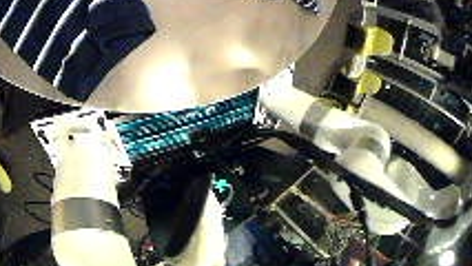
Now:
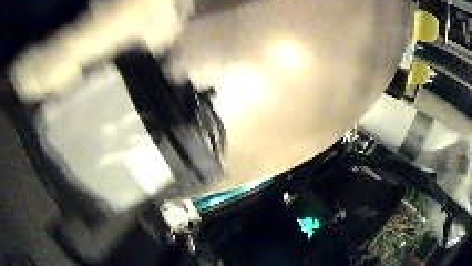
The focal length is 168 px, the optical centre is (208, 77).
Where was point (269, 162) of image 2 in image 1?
[155, 96]
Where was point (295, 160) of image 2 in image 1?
[177, 102]
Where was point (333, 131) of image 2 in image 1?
[206, 91]
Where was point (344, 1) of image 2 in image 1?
[198, 13]
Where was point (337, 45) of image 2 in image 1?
[193, 36]
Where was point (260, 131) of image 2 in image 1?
[145, 73]
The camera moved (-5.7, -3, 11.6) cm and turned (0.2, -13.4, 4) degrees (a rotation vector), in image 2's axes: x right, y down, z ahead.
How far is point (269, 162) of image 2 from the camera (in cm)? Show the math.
In image 1: (155, 96)
Lens distortion: too large to triangulate
Depth: about 10.3 cm
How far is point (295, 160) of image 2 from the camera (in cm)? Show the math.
In image 1: (177, 102)
Lens distortion: too large to triangulate
Depth: about 11.6 cm
